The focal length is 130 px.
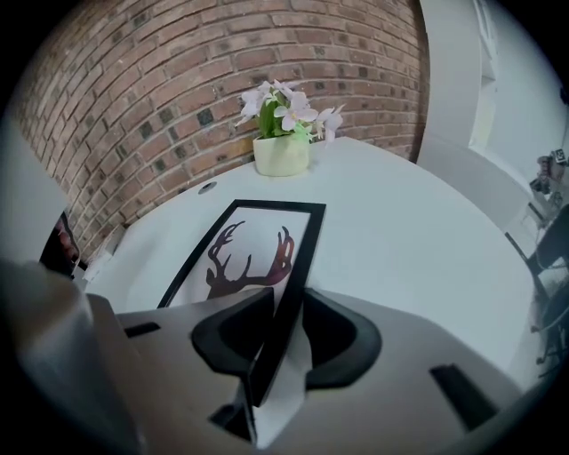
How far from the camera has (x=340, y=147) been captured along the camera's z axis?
33.0 centimetres

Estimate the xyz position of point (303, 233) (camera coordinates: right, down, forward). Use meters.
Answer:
(0.018, 0.012, 0.162)

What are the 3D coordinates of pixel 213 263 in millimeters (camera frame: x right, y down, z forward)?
(-96, 51, 155)

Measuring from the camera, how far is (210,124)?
293 mm

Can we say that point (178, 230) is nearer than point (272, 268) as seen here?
No

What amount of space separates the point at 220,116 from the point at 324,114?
0.287m

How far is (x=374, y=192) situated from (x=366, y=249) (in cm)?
10.8

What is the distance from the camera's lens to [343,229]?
156 millimetres

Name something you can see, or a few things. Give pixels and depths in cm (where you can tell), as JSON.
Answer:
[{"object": "small round grommet", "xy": [207, 187], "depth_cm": 33.1}, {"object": "flower pot", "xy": [282, 152], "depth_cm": 23.2}, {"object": "curved red brick wall", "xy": [160, 79]}]

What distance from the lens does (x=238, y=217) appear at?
20.9 centimetres

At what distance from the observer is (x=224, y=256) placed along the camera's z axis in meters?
0.160

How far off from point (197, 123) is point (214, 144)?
0.077 meters

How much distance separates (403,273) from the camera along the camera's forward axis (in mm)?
105

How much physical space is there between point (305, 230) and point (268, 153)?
0.173m

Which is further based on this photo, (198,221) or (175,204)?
(175,204)

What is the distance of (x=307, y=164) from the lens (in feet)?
0.873

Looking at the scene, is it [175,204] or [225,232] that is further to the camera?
[175,204]

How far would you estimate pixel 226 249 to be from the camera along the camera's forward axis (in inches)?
6.61
